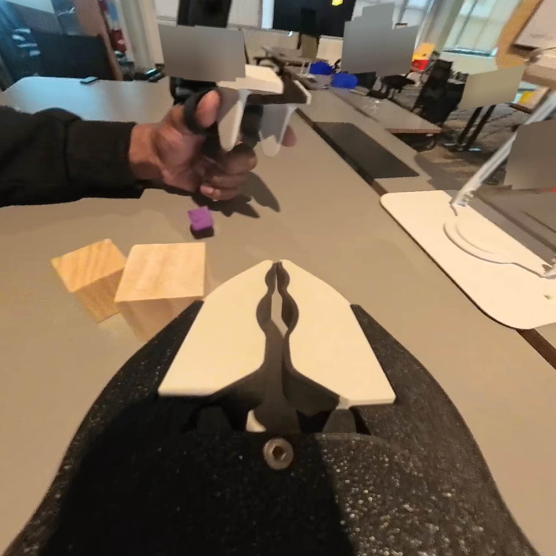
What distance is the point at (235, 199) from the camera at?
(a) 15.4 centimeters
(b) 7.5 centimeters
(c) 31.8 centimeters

c

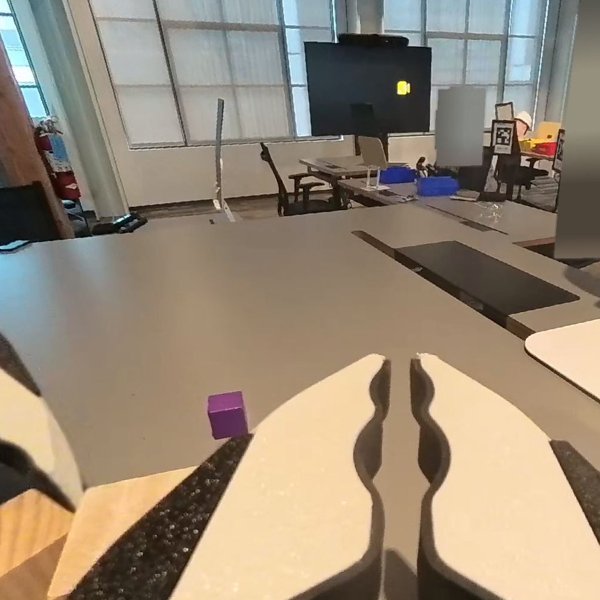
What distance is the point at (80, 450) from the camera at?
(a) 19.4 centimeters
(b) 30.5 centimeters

b

